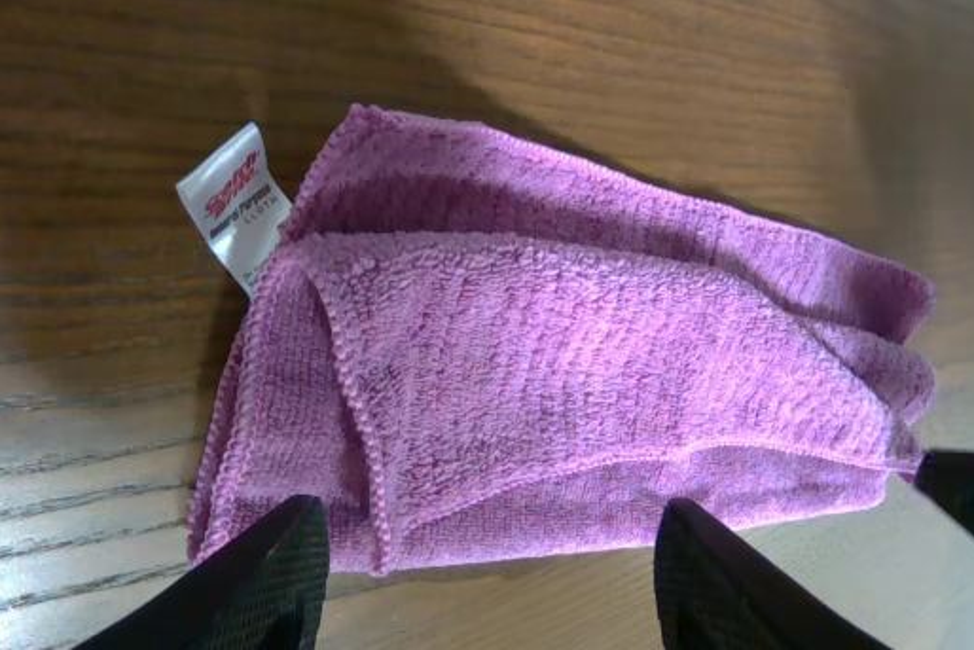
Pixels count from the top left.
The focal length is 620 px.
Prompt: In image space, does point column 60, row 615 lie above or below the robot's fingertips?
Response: In the image, point column 60, row 615 is below the robot's fingertips.

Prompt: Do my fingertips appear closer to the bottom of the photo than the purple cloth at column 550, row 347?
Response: Yes.

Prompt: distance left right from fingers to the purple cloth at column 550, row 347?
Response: Best guess: 1.8 centimeters to the right.

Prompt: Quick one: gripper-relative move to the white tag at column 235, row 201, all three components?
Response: Move 5.6 centimeters to the left, 3.3 centimeters up and 6.4 centimeters forward.

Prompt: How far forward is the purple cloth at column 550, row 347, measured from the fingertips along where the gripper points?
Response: About 7.5 centimeters along the axis.

